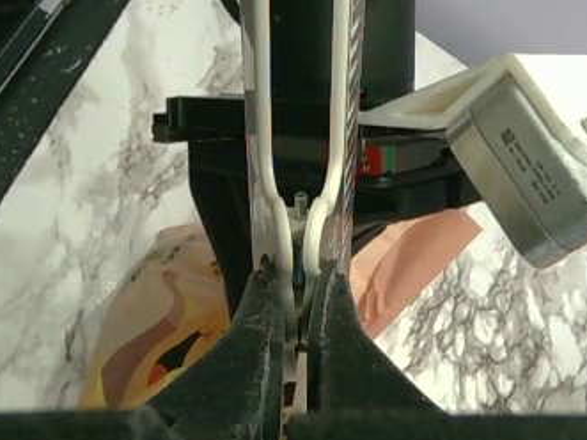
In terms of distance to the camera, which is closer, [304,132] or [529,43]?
[304,132]

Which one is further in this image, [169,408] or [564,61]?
[564,61]

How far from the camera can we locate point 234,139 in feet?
0.776

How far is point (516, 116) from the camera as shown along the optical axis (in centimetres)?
15.3

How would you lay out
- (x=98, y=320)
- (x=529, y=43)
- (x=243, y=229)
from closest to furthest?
(x=243, y=229)
(x=98, y=320)
(x=529, y=43)

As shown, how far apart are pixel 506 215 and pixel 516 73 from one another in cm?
3.3

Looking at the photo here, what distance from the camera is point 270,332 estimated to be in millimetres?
109

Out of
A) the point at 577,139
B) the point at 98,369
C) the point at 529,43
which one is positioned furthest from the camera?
the point at 529,43

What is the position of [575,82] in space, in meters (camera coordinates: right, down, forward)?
(0.067, -0.033, 0.161)

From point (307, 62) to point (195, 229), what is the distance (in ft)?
0.830

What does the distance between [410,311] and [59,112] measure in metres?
0.285

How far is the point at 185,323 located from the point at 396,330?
23.3 cm

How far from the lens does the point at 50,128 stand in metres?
0.437

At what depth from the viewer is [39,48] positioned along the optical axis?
0.463m

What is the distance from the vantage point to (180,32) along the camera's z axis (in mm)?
530

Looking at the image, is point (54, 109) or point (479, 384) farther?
point (479, 384)

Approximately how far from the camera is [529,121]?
0.151m

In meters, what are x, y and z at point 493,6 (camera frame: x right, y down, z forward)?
(0.204, -0.218, 0.692)

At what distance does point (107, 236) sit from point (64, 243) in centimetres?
2.6

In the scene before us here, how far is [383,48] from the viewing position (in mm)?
212

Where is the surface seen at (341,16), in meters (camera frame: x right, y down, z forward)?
(0.009, -0.037, 0.125)

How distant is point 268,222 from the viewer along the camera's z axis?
0.141m
